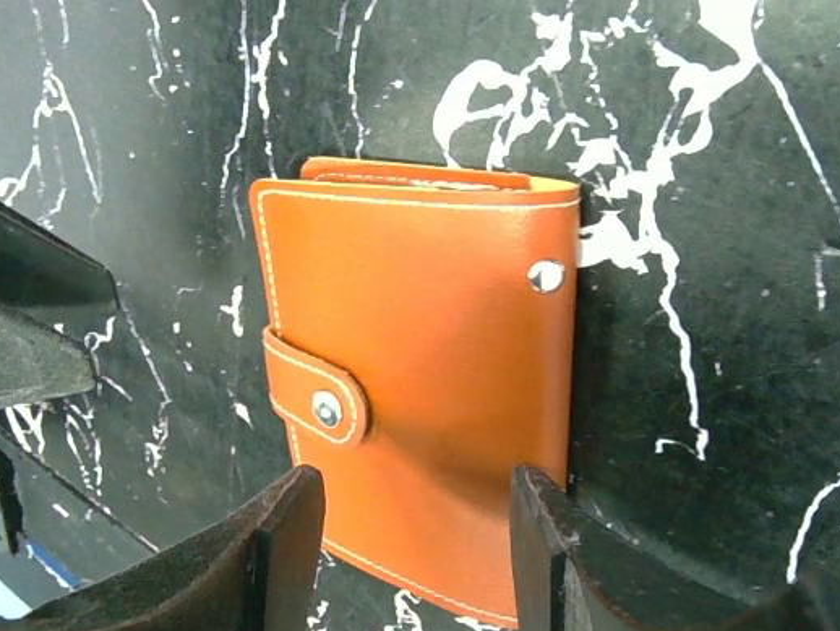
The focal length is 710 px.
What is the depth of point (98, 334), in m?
0.252
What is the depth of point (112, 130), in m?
0.205
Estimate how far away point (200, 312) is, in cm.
21.4
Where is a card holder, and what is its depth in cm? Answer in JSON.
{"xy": [415, 252], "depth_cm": 14.3}
